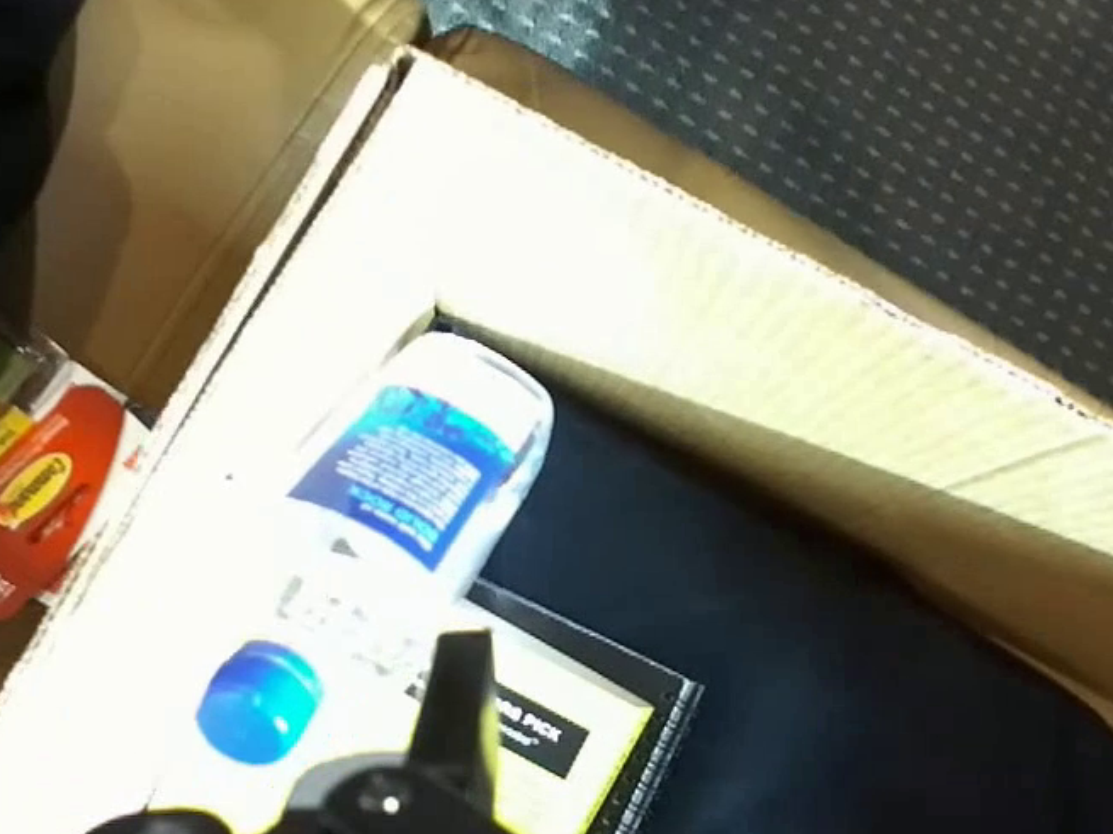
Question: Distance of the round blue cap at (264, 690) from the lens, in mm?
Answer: approximately 332 millimetres

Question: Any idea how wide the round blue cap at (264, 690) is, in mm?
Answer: approximately 27 millimetres

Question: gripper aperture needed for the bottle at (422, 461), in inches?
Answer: approximately 2.2 inches

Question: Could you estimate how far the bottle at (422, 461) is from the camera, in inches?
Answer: approximately 15.2 inches

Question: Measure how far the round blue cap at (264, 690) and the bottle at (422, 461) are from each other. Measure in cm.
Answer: approximately 9.2 centimetres

